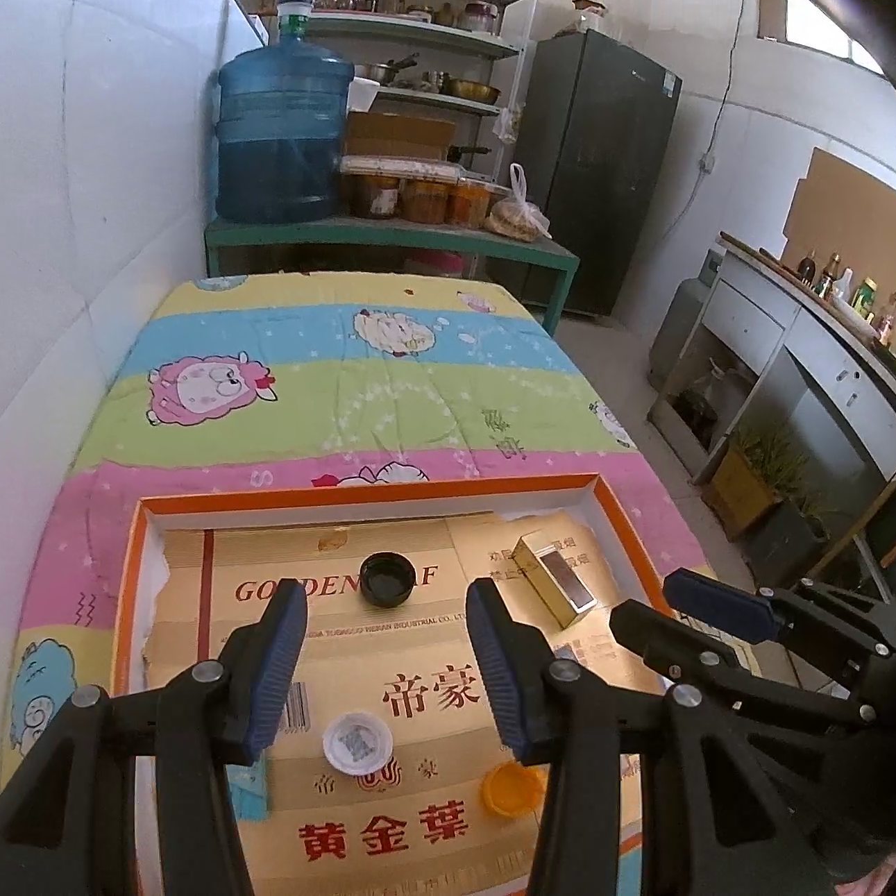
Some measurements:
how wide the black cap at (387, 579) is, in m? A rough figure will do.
0.03 meters or so.

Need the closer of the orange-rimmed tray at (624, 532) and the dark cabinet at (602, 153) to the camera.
The orange-rimmed tray, I think.

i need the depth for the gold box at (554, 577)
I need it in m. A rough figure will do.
Looks like 0.23 meters.

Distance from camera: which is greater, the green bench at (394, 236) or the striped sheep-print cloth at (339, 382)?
The green bench.

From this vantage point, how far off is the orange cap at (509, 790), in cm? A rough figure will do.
Its depth is about 15 centimeters.

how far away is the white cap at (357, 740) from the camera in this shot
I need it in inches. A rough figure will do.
Estimated at 6 inches.

